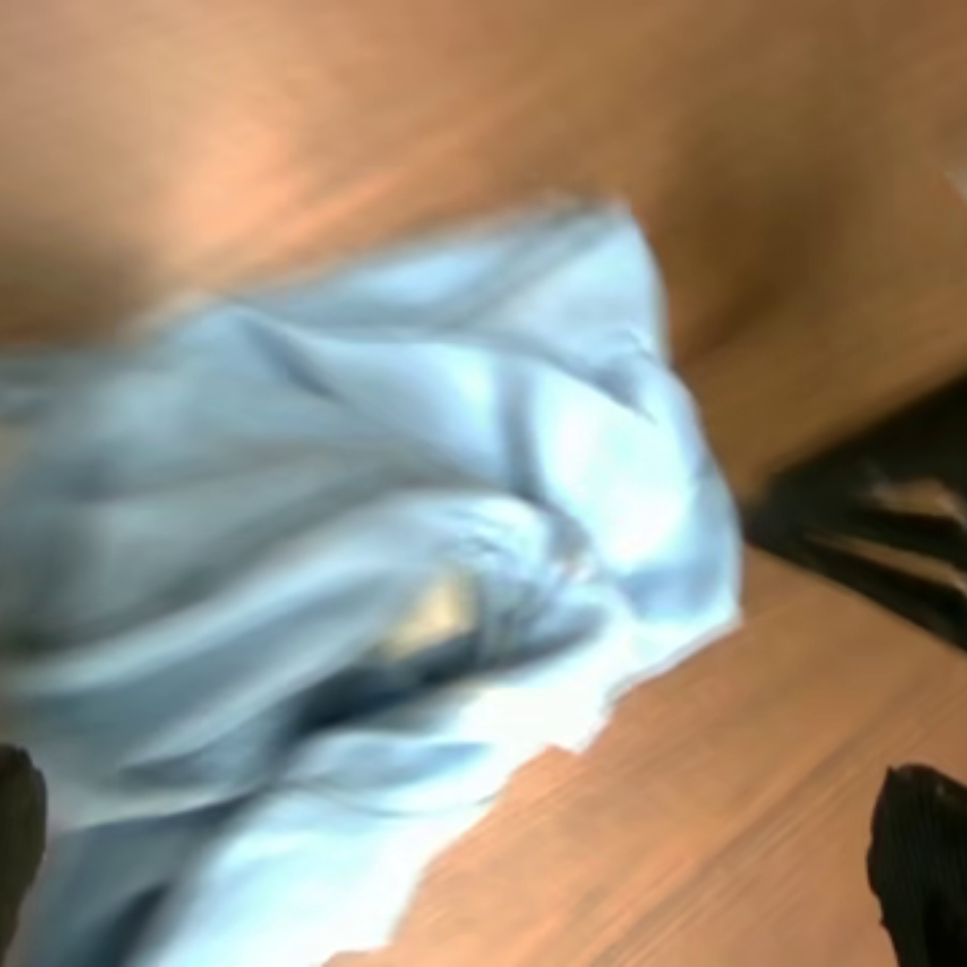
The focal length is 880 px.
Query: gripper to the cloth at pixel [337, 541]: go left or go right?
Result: Left
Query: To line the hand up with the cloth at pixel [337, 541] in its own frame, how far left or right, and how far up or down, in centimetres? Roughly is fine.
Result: 3 cm left, then 5 cm down
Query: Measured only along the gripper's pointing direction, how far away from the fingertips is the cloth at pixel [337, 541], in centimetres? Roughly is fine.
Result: About 14 cm
